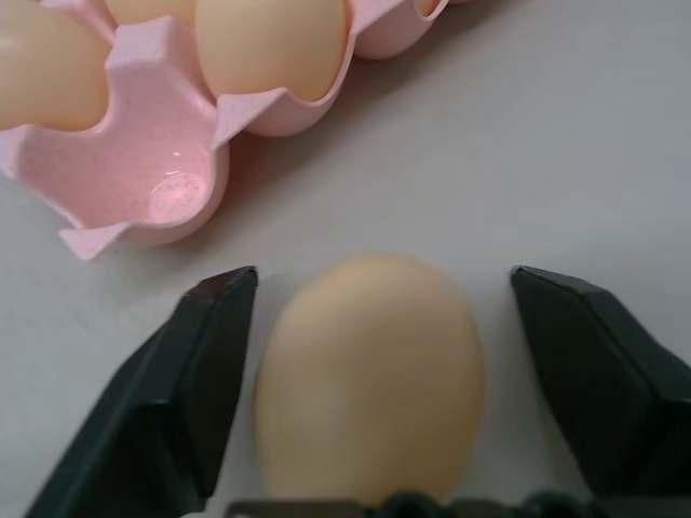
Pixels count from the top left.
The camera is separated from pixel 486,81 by 5 in.
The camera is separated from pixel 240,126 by 4 in.
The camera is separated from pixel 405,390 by 3 in.
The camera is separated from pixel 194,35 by 4 in.
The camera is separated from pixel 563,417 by 3 in.
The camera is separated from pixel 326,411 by 3 in.
